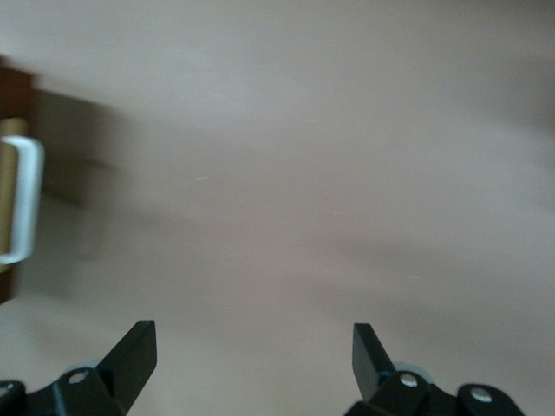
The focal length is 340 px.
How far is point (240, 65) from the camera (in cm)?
49.5
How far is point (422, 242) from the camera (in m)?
0.51
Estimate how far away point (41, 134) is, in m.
0.55
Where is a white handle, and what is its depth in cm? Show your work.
Pixel: (29, 149)
Endpoints: (21, 259), (22, 137)
Span in pixels = √((22 - 21)² + (259 - 137)²) = 122 px
Physical span ≈ 15.8 cm
Distance from the camera = focal length · physical span / span in pixels = 340 · 15.8 / 122 = 44.0 cm
